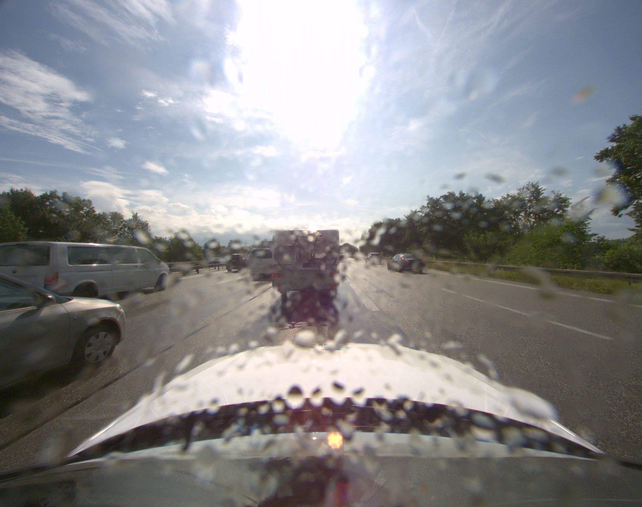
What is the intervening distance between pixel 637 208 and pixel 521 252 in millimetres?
6103

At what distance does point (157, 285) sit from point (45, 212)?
37028 mm

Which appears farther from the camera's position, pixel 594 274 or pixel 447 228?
pixel 447 228

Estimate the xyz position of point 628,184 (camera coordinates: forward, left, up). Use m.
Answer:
(13.98, -17.66, 3.90)

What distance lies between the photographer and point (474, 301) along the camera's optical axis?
24.3 ft

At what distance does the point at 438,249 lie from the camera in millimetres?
29686

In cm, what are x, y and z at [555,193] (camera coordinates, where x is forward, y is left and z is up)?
(2869, -2747, 695)

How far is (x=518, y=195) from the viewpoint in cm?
2890

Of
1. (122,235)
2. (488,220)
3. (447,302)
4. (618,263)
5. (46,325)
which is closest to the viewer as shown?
(46,325)

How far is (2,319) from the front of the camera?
2.34 meters

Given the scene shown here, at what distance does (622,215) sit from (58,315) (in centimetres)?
2356

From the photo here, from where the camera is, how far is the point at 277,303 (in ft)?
24.7

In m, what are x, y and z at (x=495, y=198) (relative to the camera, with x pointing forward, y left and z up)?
(30.00, -21.20, 6.61)

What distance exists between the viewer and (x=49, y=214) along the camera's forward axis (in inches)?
1317

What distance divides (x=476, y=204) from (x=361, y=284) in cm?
2401

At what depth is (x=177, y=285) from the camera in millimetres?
12007

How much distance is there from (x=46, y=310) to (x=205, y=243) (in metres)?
82.8

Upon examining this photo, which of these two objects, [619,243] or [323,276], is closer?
[323,276]

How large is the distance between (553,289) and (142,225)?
62349 mm

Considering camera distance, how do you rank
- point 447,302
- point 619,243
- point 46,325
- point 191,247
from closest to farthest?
point 46,325
point 447,302
point 619,243
point 191,247

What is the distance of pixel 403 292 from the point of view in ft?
29.9

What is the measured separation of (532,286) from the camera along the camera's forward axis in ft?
34.9

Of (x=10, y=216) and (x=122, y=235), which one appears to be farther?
(x=122, y=235)
